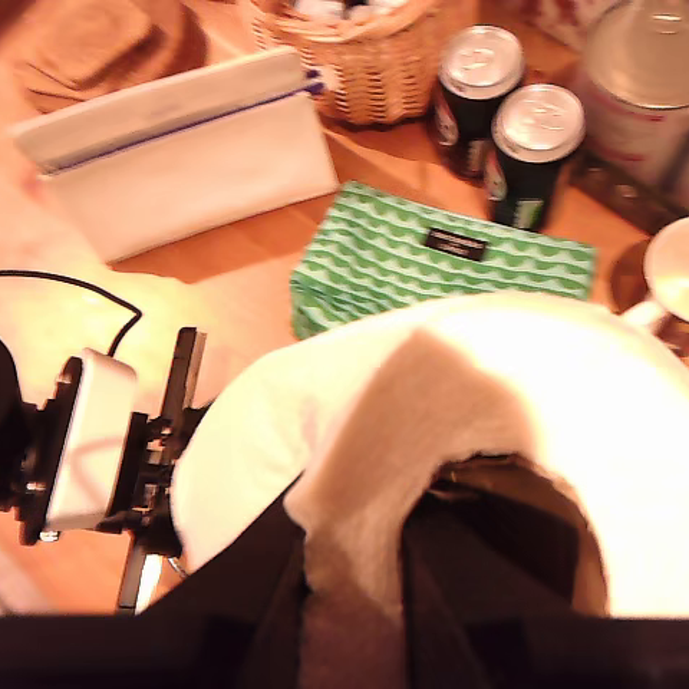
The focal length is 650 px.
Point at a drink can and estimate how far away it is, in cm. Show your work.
Pixel: (483, 68)
Opposite edges: (444, 160), (498, 27)
Size in the image = sqrt((498 - 444)**2 + (160 - 27)**2) = 144 px
Physical size ~ 11.3 cm
Depth = focal length * physical size / size in the image = 650 * 11.3 / 144 = 51.0 cm
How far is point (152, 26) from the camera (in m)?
0.623
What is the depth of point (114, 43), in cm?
61.2
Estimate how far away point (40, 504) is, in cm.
26.5
